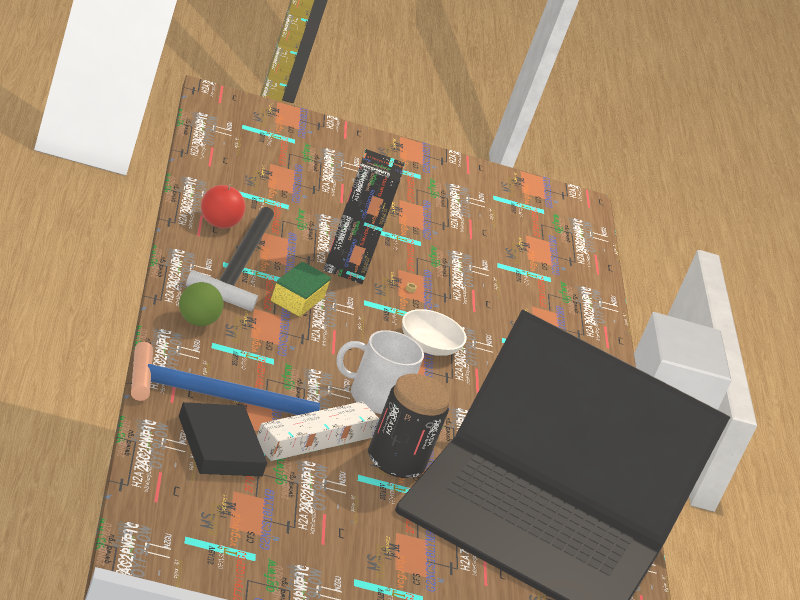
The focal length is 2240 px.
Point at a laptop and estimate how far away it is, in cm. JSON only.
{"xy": [566, 466], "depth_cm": 330.5}
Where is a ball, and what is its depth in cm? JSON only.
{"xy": [201, 304], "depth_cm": 334.3}
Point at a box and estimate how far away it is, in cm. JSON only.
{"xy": [364, 216], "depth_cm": 357.1}
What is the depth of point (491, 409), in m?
3.334
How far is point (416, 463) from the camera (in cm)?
321.1
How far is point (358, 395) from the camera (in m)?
3.346
